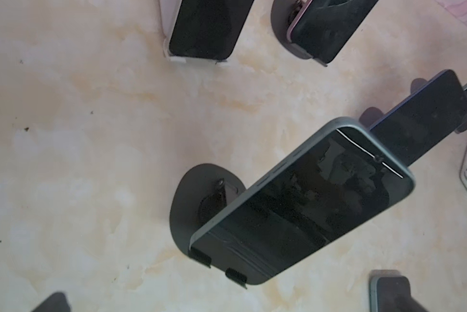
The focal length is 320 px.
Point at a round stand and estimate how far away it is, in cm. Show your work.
Position in the image: (198, 182)
Edges: (171, 235), (225, 169)
Size in the image = √((225 − 171)² + (235 − 169)²) = 85 px
True size ≈ 7.5 cm
Distance from the camera = focal length × true size / size in the image = 320 × 7.5 / 85 = 28.2 cm
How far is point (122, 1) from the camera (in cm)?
29.9
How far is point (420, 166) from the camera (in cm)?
51.2
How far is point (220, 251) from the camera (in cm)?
23.6
